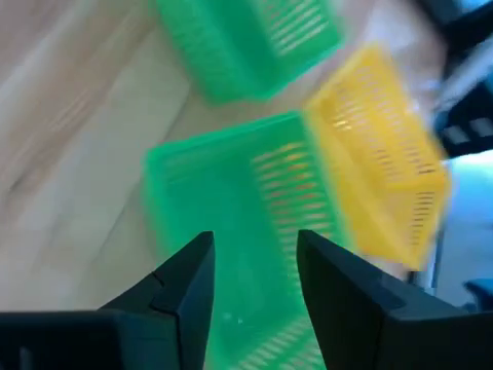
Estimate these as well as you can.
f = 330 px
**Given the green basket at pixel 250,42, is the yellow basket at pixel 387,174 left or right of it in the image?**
right

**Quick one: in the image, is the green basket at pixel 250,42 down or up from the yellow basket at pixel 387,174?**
up

